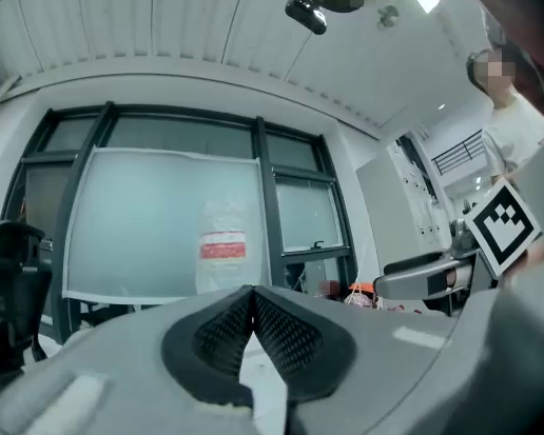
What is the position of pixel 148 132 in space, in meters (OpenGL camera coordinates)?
(-1.231, 0.871, -1.187)

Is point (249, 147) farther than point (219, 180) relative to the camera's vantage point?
Yes

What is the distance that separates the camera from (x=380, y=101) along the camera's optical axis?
1767 millimetres

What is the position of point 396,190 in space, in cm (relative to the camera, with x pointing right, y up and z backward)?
(110.3, 22.6, -123.0)

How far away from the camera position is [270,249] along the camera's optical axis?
1.258m

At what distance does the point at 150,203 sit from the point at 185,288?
0.694 meters

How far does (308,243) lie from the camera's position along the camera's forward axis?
4.990ft

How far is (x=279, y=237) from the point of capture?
1.313 meters

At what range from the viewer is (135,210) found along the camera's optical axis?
0.937 metres

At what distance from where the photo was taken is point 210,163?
131.3 centimetres

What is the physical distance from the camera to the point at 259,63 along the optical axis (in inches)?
48.49

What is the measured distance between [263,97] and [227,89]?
1.234 feet

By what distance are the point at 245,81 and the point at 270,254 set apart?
166.4 cm

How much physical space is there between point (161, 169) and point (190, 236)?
637mm

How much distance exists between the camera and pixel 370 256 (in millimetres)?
1426

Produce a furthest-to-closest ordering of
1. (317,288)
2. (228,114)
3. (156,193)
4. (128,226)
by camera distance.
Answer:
(317,288)
(228,114)
(156,193)
(128,226)

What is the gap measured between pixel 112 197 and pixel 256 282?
1.261m

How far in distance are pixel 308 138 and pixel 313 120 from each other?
0.899 ft

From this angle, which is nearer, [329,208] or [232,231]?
[232,231]

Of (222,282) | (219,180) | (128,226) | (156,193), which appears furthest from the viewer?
(219,180)

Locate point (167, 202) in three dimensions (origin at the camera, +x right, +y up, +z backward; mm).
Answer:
(-809, 111, -1066)

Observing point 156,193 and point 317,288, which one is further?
point 317,288

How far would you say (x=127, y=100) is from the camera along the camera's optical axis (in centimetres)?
97.3
